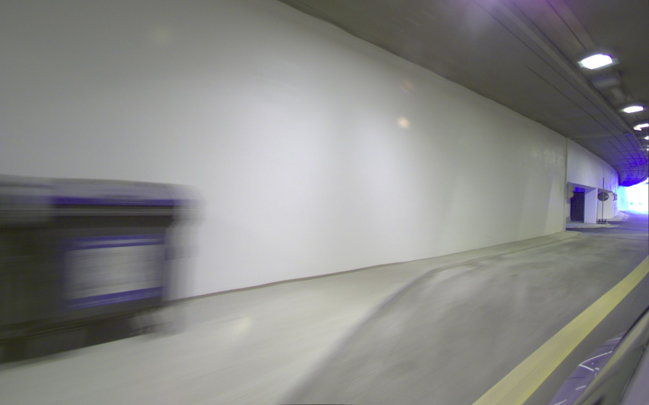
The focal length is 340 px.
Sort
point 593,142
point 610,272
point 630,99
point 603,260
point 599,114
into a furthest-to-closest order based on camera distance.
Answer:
point 593,142 → point 599,114 → point 630,99 → point 603,260 → point 610,272

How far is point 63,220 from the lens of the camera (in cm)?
272

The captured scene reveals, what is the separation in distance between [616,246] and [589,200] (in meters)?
14.2

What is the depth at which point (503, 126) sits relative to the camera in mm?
10679

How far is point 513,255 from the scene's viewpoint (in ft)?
29.7

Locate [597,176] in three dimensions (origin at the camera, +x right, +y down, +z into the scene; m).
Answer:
(17.31, -1.34, 20.97)

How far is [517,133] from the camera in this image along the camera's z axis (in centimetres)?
1144

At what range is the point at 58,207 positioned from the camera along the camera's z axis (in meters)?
2.68

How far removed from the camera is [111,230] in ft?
9.62

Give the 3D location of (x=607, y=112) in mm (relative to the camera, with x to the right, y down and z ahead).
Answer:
(9951, -2875, 11618)

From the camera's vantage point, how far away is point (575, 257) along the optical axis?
8.96 m

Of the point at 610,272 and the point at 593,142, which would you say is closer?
the point at 610,272

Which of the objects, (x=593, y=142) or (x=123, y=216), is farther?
(x=593, y=142)

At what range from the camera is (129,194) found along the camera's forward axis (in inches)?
121

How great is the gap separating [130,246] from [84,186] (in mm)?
633

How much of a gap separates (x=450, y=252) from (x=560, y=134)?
10.2 meters

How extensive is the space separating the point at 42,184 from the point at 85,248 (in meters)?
0.60

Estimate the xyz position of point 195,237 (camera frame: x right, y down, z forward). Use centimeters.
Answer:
(-168, 50, 452)

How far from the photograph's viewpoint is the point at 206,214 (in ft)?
15.1

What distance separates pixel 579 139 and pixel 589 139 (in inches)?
19.3

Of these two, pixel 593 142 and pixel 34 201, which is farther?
pixel 593 142

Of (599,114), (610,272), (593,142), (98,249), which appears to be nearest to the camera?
(98,249)

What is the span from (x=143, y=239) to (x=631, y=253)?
12.4 metres
